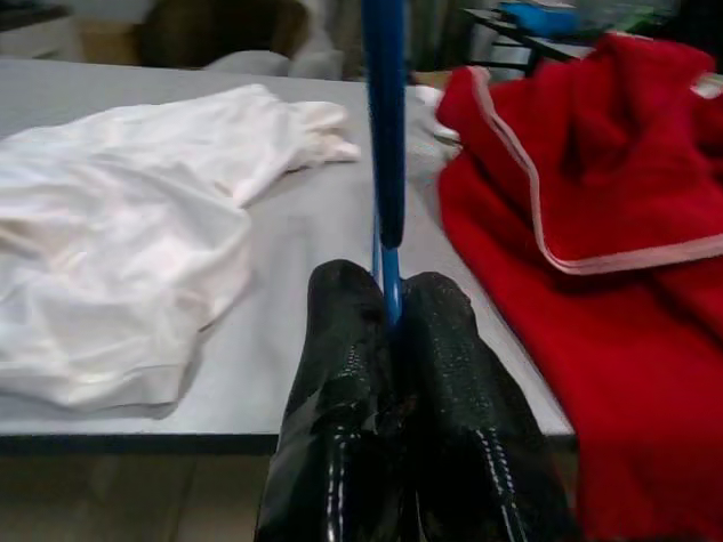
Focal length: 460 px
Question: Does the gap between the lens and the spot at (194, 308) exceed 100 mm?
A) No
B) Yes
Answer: B

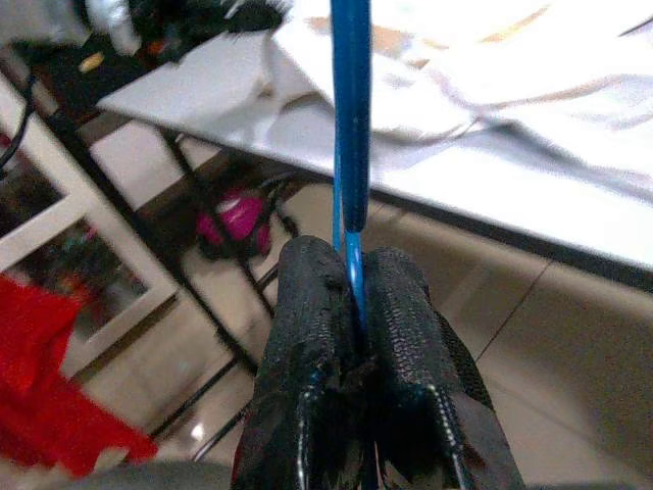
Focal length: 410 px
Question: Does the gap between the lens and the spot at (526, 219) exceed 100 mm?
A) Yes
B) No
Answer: A

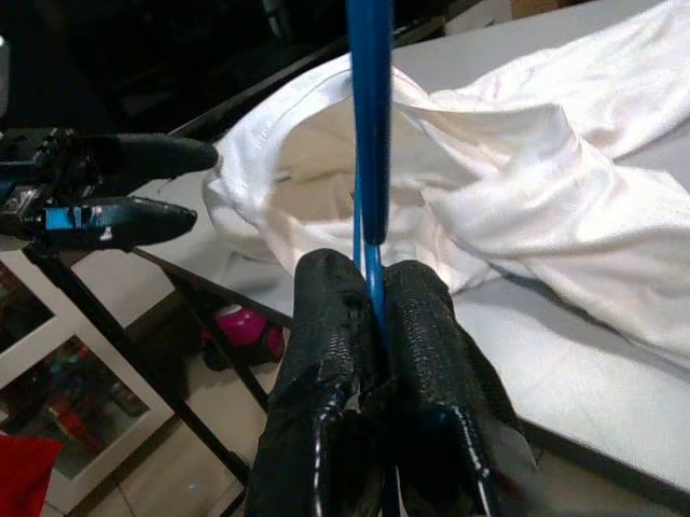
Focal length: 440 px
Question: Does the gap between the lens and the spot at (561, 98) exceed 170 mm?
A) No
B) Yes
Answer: B

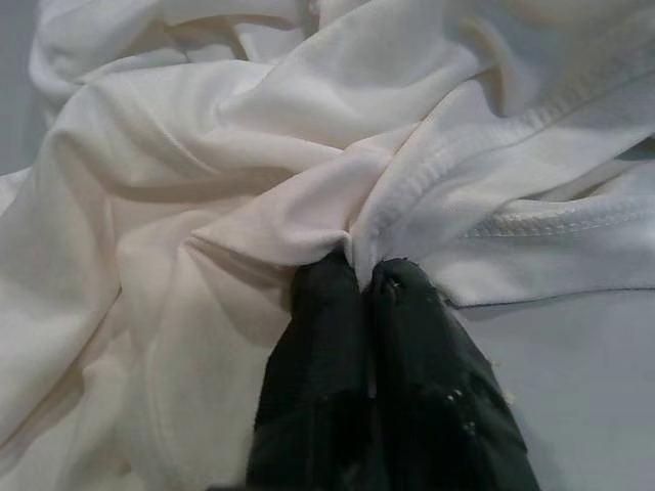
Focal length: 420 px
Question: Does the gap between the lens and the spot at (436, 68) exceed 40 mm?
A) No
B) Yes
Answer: B

